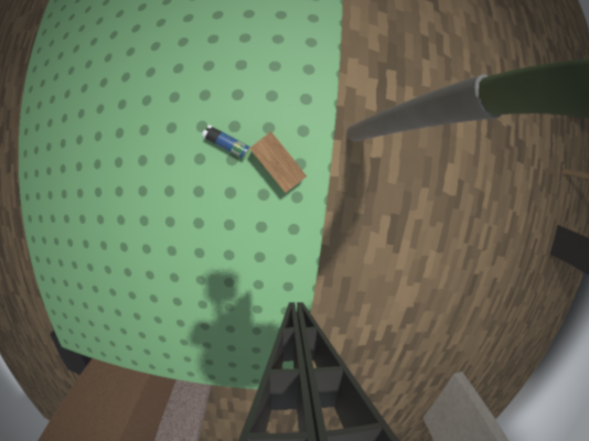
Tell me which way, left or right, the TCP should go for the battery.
Left
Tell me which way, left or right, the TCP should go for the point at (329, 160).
Right
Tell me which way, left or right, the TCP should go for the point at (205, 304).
Left
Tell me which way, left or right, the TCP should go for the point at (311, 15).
Right
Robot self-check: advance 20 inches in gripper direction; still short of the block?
No
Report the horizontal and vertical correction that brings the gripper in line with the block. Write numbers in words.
Left by zero inches; up by three inches
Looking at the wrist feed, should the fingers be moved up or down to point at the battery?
Up
